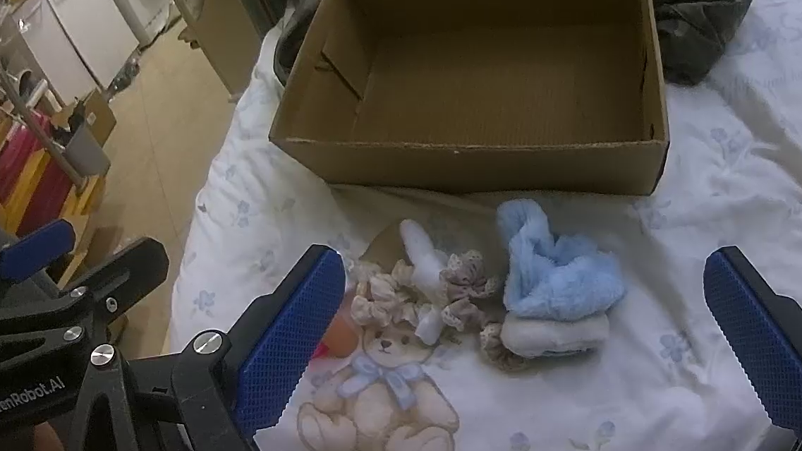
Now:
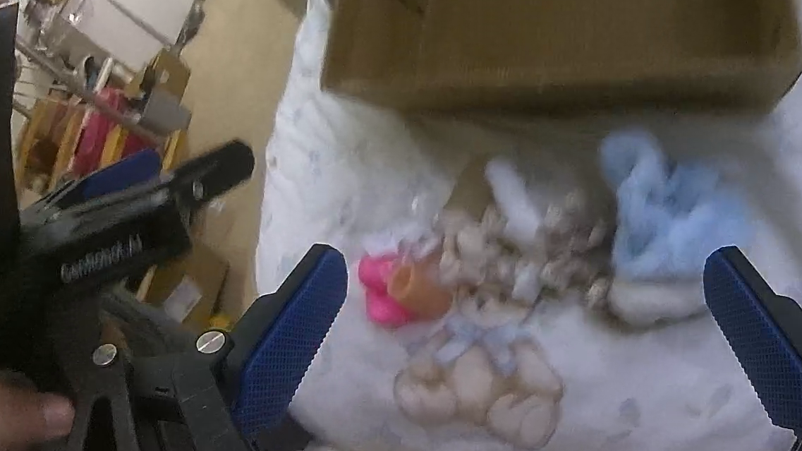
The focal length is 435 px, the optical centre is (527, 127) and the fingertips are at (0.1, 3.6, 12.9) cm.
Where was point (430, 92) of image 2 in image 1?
[360, 154]
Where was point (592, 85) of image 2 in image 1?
[496, 156]
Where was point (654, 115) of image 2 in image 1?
[545, 196]
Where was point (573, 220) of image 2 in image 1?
[471, 271]
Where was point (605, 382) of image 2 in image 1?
[497, 417]
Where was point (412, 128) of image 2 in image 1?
[336, 196]
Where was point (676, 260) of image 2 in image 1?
[557, 299]
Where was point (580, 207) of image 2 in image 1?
[478, 262]
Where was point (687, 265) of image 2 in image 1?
[567, 304]
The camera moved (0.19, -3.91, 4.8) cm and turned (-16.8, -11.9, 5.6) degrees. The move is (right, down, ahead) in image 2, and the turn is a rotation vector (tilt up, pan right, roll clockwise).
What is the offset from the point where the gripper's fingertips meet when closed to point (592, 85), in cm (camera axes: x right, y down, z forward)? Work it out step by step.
In image 1: (496, 156)
Lens distortion: small
Without the rotation = (496, 156) rotated by (16.8, 11.9, -5.6) degrees = (584, 25)
Disparity in y = 25 - 85 = -60 px
Pixels from centre = 25 - 127 = -102 px
Depth = (focal length * move down - pixels from centre * move ahead) / disparity = (435 * (-3.91) - (-102) * 4.8) / (-60) = (-1700.85 - (-489.6)) / (-60) = -1211.25 / (-60) = 20.2 cm
Right of the camera = (x - centre x) * depth / focal length = (592 - 527) * 20.2 / 435 = 3.0 cm
Down from the camera = (y - centre y) * depth / focal length = (85 - 127) * 20.2 / 435 = -2.0 cm
Offset = (right, down, depth) - fingertips = (3.0, -2.0, 20.2) - (0.1, 3.6, 12.9) = (2.9, -5.6, 7.3) cm
Would the fingertips close on that exact spot? no
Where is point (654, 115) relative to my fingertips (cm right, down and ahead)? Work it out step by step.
In image 1: (545, 196)
Lens distortion: small
Without the rotation = (545, 196) rotated by (16.8, 11.9, -5.6) degrees = (639, 61)
Disparity in y = 61 - 115 = -54 px
Pixels from centre = 61 - 127 = -66 px
Depth = (focal length * move down - pixels from centre * move ahead) / disparity = (435 * (-3.91) - (-66) * 4.8) / (-54) = (-1700.85 - (-316.8)) / (-54) = -1384.05 / (-54) = 25.6 cm
Right of the camera ≈ 7.7 cm
Down from the camera ≈ -0.7 cm
Offset = (right, down, depth) - fingertips = (7.7, -0.7, 25.6) - (0.1, 3.6, 12.9) = (7.6, -4.3, 12.7) cm
Would the fingertips close on that exact spot? no
